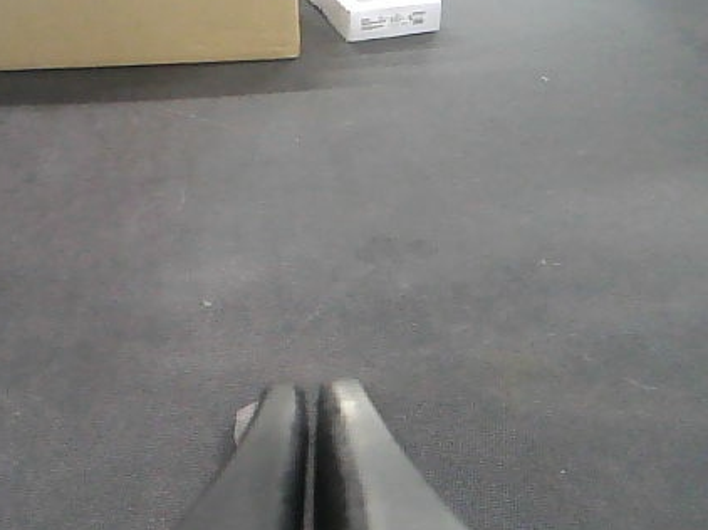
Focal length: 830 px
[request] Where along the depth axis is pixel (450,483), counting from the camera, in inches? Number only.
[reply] 19.3
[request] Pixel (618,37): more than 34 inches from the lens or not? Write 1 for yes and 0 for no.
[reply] 1
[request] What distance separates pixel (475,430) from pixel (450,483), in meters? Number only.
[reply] 0.048
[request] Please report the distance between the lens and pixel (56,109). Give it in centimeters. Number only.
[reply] 96.5
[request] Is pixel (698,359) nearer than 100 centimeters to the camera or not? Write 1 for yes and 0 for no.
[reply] 1
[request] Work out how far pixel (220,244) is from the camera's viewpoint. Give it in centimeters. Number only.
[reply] 71.3
